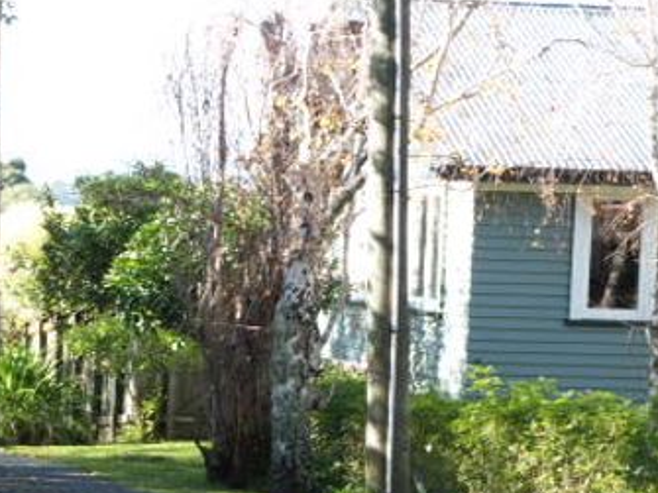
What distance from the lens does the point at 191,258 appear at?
82.9 feet

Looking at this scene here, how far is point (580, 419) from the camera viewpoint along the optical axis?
17629mm

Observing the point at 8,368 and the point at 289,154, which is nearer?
the point at 289,154

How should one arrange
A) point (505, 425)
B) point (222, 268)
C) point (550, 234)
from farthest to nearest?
point (550, 234), point (222, 268), point (505, 425)

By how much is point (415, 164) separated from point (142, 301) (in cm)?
611

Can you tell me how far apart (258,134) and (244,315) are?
8.04ft

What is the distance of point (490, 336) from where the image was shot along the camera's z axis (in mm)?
28032

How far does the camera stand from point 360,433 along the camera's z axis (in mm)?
22435

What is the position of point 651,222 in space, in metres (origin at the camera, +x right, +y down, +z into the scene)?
(4.09, -0.30, 27.89)

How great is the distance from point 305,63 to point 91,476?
5386 mm

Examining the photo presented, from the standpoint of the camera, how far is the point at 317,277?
2228 cm

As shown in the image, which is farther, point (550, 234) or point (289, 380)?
point (550, 234)

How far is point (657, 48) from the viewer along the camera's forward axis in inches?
914

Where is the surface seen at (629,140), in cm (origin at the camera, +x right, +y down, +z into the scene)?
(381, -134, 2785)

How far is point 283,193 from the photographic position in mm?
23109

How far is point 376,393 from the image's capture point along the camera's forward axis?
1970 cm

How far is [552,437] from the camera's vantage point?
18.0m

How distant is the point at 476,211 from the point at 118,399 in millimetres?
7347

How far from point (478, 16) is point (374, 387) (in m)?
10.2

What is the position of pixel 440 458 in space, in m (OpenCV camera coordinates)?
(1.06, 2.01, 20.63)

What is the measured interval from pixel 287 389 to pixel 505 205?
679 centimetres

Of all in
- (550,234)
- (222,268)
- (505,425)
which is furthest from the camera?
(550,234)
